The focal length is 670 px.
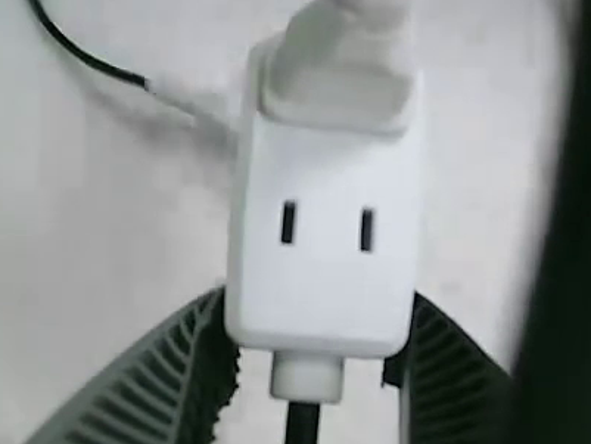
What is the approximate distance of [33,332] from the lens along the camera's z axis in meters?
0.215

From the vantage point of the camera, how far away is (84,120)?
8.37 inches

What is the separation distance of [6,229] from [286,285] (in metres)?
0.144

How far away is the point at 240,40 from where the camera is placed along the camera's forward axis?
0.680ft

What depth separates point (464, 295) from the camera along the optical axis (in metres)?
0.204

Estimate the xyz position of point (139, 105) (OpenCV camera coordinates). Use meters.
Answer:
(-0.050, -0.037, 0.210)

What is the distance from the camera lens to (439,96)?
0.672ft

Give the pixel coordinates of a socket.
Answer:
(324, 230)

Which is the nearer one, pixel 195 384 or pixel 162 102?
pixel 195 384

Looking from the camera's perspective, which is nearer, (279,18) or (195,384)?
(195,384)

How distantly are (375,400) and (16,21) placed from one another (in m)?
0.165

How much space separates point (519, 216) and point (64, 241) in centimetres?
14.3

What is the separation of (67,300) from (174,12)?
9.8 centimetres

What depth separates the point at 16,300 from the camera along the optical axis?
21.6 centimetres

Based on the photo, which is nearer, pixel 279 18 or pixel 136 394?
pixel 136 394

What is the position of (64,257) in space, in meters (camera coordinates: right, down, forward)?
(-0.074, 0.011, 0.215)

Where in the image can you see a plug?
(342, 55)

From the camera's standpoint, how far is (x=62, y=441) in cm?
9.0

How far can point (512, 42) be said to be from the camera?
7.88 inches
